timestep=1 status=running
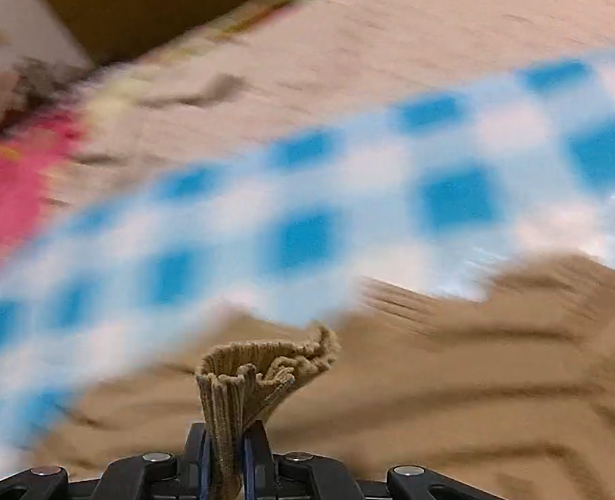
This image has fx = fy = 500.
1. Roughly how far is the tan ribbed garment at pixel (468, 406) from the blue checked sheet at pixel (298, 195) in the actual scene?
Roughly 227 mm.
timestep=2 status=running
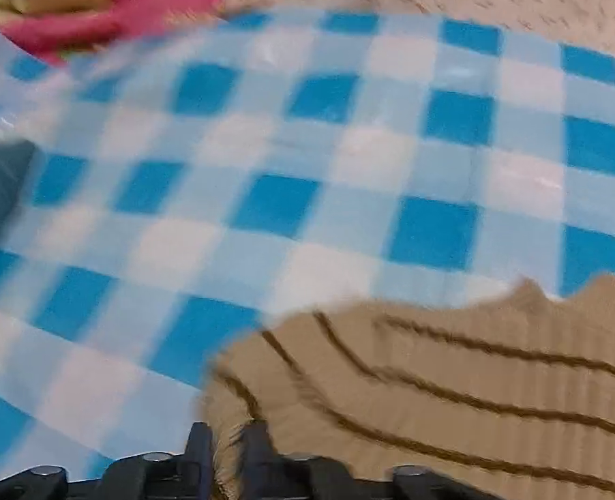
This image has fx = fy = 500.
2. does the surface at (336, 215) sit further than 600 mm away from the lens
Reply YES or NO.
NO
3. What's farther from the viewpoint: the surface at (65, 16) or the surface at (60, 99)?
The surface at (65, 16), I'd say.
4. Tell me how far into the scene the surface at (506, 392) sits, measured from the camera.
Somewhere near 201 mm.
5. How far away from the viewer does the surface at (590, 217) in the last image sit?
301 mm, roughly.
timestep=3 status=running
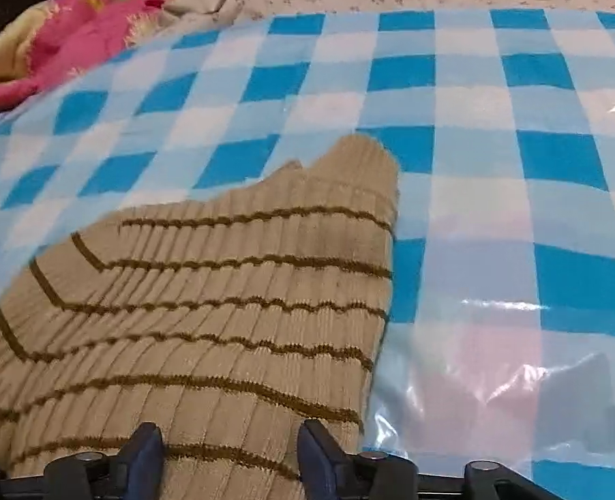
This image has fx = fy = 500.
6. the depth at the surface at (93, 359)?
182 mm or so.
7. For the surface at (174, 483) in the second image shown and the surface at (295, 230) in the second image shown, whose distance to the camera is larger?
The surface at (295, 230) in the second image shown, I'd say.
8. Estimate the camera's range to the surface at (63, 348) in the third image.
The camera is 194 mm from the surface at (63, 348) in the third image.
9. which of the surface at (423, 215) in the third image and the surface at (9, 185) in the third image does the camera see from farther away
The surface at (9, 185) in the third image, it's more distant.
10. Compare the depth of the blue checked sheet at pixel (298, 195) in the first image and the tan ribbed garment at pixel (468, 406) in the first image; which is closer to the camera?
The nearer one is the tan ribbed garment.
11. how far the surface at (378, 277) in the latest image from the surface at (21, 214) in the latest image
About 332 mm, straight-line.
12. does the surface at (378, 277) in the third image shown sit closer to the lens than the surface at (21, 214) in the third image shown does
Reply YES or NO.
YES
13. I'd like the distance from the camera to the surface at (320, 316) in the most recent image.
Close to 195 mm.
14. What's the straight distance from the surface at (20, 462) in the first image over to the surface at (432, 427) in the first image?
Roughly 306 mm.
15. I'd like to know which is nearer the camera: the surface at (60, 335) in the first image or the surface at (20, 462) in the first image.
Should be the surface at (20, 462) in the first image.
